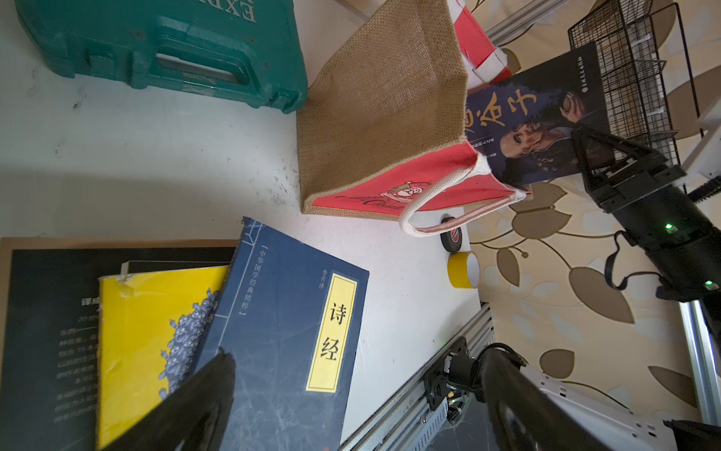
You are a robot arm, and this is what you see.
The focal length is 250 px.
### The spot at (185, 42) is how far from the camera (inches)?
Approximately 10.1 in

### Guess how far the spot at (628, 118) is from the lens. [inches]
Approximately 20.9 in

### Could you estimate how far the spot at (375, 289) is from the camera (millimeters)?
Approximately 457 mm

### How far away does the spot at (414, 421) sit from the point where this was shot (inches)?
Approximately 18.6 in

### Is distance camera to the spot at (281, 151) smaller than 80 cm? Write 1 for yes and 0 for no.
1

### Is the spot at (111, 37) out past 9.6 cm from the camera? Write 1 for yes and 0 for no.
1

